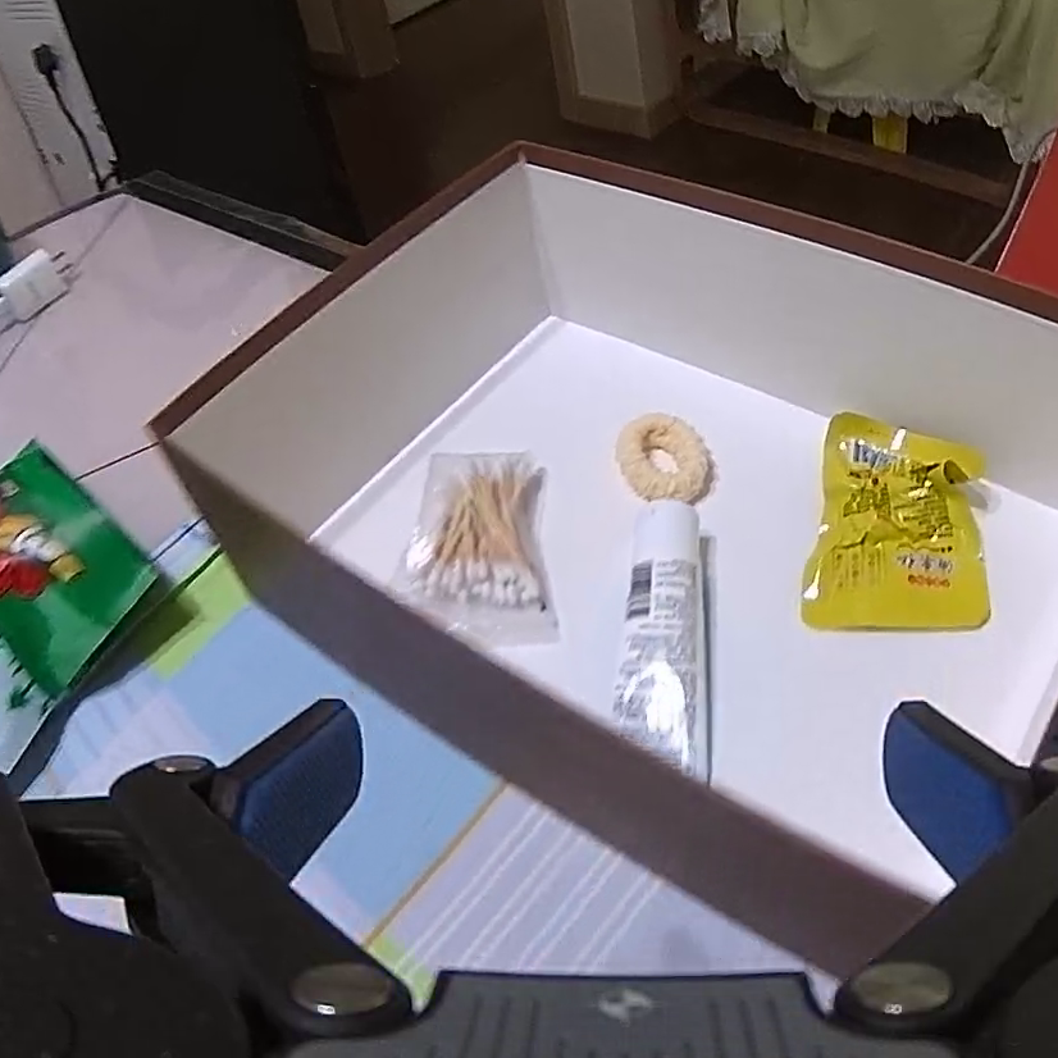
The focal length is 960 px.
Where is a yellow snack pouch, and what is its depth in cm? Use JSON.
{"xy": [889, 525], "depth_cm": 41.1}
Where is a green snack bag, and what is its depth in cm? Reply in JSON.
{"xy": [26, 564], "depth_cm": 38.1}
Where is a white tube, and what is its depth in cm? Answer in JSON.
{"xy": [667, 639], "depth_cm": 37.9}
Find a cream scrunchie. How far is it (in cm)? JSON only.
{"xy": [664, 459], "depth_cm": 47.0}
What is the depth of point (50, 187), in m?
1.11
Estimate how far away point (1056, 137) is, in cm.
83.7
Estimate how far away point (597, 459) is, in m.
0.48
